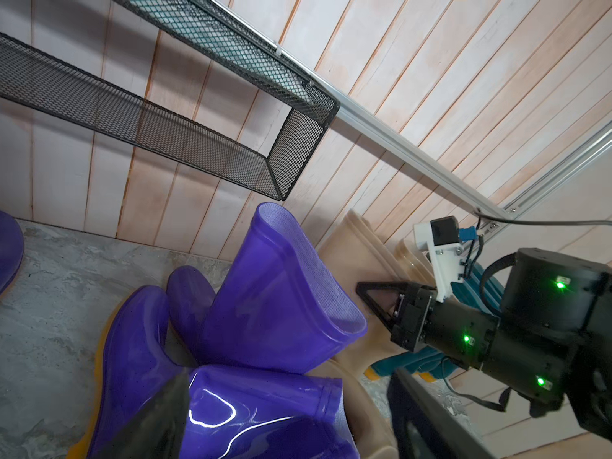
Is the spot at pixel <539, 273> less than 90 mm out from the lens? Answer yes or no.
No
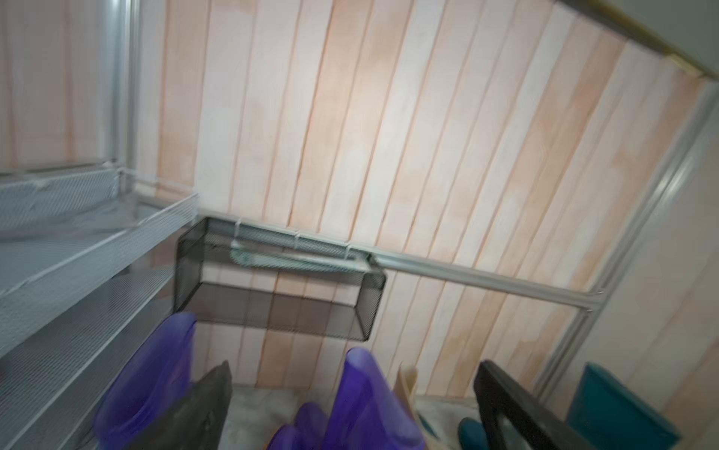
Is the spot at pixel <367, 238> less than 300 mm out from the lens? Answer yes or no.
No
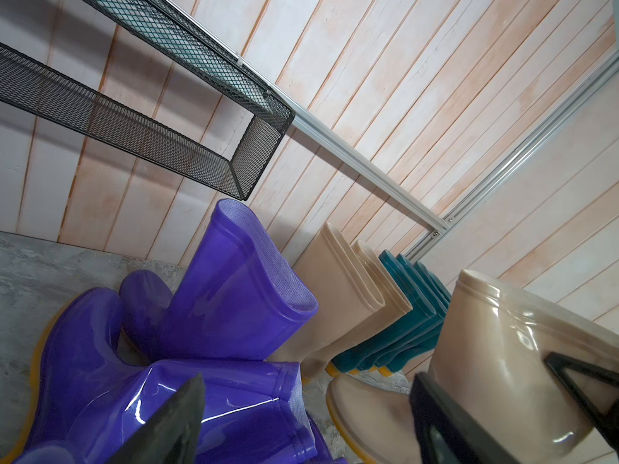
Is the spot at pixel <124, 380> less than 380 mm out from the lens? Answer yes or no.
Yes
